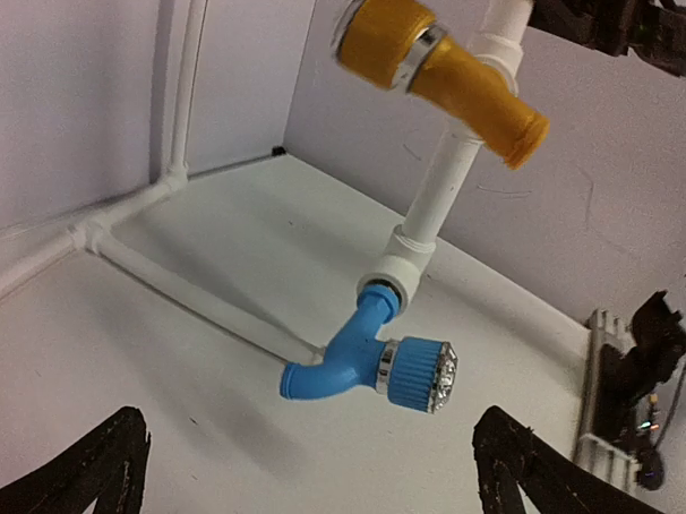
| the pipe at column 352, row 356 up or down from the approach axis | down |
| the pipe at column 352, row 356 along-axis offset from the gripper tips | 9.1 centimeters |
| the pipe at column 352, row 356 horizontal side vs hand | right |
